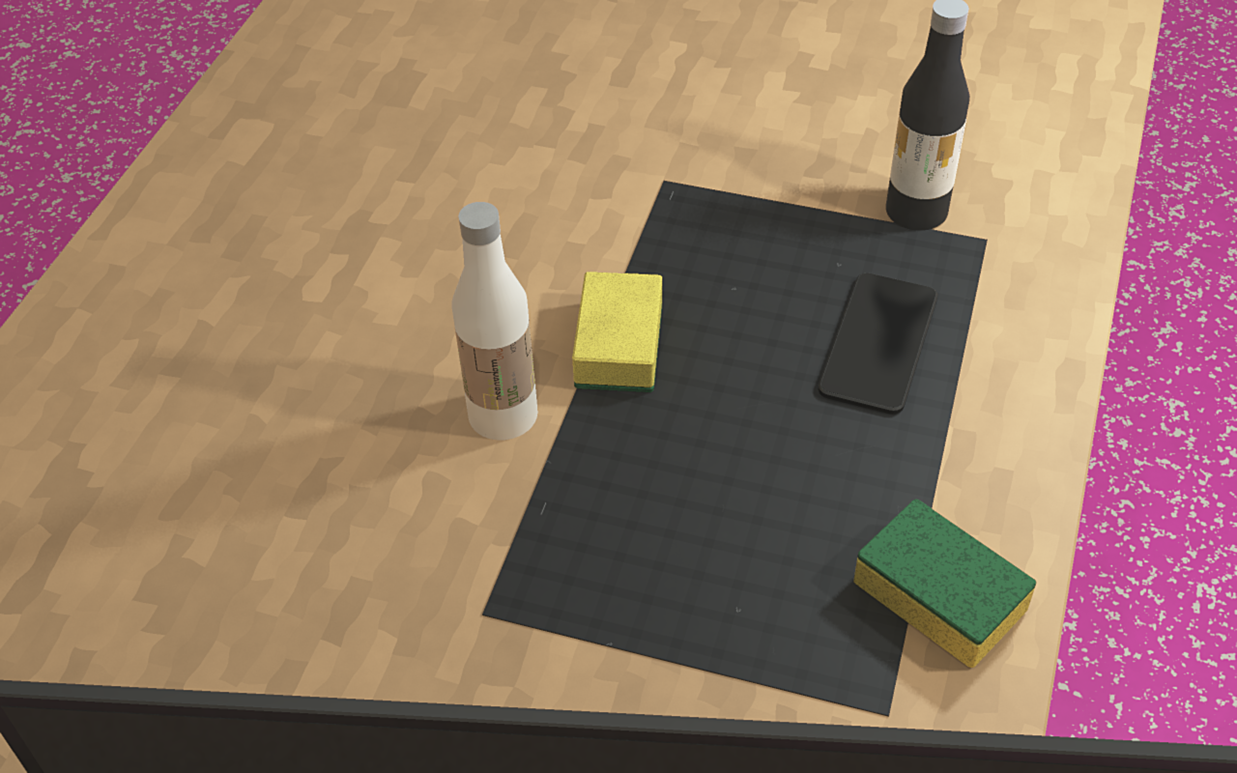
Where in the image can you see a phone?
[878, 343]

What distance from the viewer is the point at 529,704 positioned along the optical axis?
1140 mm

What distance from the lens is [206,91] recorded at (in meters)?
1.63

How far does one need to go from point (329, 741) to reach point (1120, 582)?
5.308ft

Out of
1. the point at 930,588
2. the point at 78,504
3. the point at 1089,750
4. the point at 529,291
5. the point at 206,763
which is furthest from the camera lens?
the point at 529,291

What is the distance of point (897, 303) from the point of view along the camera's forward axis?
1.39 meters

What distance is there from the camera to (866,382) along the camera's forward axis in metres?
1.33

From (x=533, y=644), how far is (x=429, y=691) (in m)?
0.09

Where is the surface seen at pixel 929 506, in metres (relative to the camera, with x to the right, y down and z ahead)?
(0.243, 0.094, 1.201)

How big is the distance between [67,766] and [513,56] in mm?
1098

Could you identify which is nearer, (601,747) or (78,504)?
(601,747)

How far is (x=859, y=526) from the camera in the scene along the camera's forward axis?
48.72 inches

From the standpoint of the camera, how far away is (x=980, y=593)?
1.15 m

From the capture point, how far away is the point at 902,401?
1312 millimetres

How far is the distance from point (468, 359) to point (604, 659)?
0.27m

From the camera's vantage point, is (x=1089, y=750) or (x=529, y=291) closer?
(x=1089, y=750)

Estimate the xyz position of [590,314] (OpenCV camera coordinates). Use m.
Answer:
(-0.024, -0.063, 1.344)

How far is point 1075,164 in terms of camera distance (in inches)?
59.84
